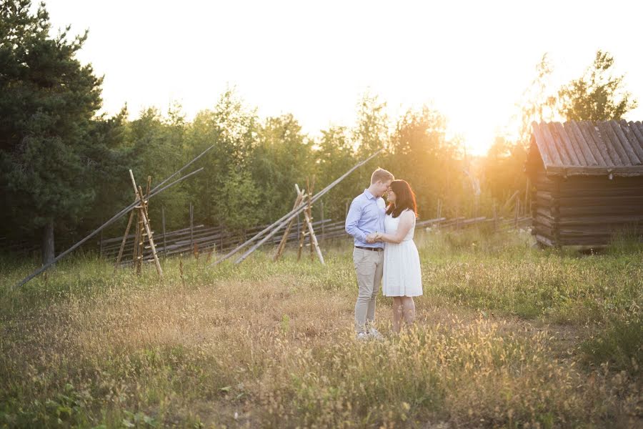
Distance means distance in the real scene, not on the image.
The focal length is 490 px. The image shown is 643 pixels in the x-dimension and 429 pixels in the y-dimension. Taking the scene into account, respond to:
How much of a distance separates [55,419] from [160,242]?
14231 millimetres

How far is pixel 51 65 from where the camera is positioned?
14.3m

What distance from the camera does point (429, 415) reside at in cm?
367

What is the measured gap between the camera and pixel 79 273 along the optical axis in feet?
35.5

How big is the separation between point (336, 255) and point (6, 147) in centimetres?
1003

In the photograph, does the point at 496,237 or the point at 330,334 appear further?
the point at 496,237

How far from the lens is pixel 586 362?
4.70 metres

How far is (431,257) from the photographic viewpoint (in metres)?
12.1

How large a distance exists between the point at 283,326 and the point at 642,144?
40.4 ft

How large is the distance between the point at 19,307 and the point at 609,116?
2984 cm

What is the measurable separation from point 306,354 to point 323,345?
1.03 metres

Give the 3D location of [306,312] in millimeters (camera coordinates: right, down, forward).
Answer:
(-215, 1366, 6828)

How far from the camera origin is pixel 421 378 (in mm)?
3969

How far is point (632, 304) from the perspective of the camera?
553cm

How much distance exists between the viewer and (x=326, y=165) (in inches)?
936

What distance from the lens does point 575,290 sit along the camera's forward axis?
736cm

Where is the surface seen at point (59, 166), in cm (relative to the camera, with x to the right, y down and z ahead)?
(-730, -135, 1360)

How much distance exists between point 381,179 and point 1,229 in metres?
15.0

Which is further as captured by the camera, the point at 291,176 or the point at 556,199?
the point at 291,176

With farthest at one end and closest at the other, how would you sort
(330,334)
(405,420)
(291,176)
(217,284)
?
1. (291,176)
2. (217,284)
3. (330,334)
4. (405,420)

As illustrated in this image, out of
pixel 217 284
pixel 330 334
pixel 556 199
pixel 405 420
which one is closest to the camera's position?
pixel 405 420

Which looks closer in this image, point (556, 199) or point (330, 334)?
point (330, 334)

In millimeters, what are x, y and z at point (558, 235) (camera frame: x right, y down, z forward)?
(6333, 564, 13039)
